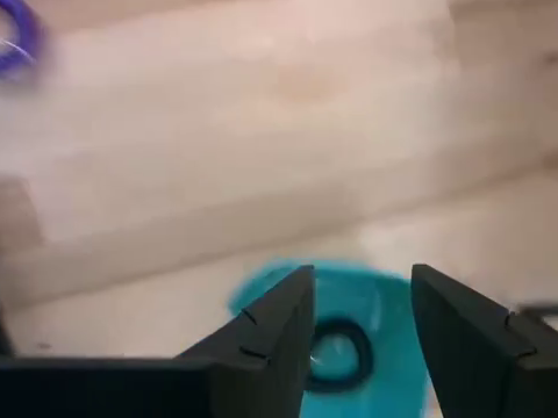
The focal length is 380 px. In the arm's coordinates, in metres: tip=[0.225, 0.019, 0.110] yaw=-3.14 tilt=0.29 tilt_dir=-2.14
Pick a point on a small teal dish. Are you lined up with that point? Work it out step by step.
Small teal dish: pixel (357, 298)
Going straight down, the gripper lands at: (316, 223)
Gap right in the image: about 0.025 m
Gap up in the image: about -0.048 m
Image right, in the arm's axes = (cos(yaw), sin(yaw)) = (cos(-3.14), sin(-3.14)) = (-1.000, -0.002)
Image up, in the arm's axes = (-sin(yaw), cos(yaw)) = (0.002, -1.000)
Move = gap right * image right + gap up * image up = 0.025 * (-1.000, -0.002) + (-0.048) * (0.002, -1.000) = (-0.025, 0.048) m
Goal = tip + move = (0.225, 0.019) + (-0.025, 0.048) = (0.200, 0.067) m
Distance to move = sqrt((-0.025)^2 + 0.048^2) = 0.054 m
Lined up (within 0.02 m)? 0.054 >= 0.02, so no
